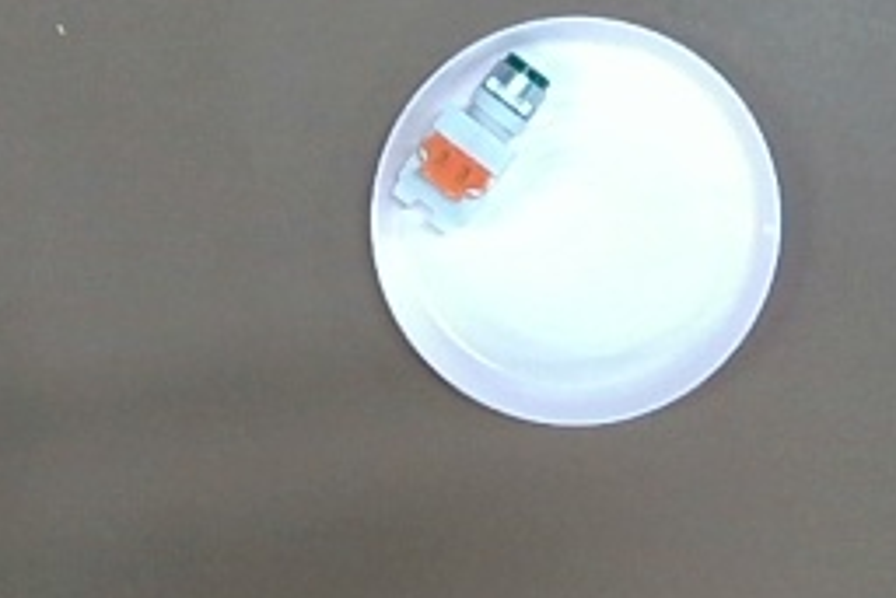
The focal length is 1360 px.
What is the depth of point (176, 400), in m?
0.645
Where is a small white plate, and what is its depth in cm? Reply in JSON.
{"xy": [603, 278], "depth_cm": 62.6}
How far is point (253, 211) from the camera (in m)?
0.636
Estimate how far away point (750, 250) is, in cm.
61.5
